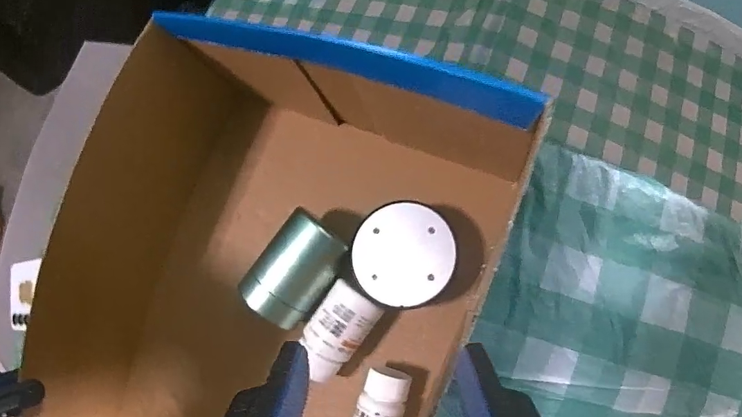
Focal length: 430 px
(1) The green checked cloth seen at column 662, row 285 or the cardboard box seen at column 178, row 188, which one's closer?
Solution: The green checked cloth
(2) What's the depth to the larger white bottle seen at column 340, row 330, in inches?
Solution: Roughly 9.1 in
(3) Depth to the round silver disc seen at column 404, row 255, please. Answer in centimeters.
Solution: Roughly 23.1 cm
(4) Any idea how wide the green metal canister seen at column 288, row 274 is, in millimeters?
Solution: Roughly 43 mm
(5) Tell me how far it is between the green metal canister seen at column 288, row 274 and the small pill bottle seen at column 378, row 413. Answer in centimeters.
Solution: Roughly 9.2 cm
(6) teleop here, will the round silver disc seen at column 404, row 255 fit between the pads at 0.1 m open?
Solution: Yes
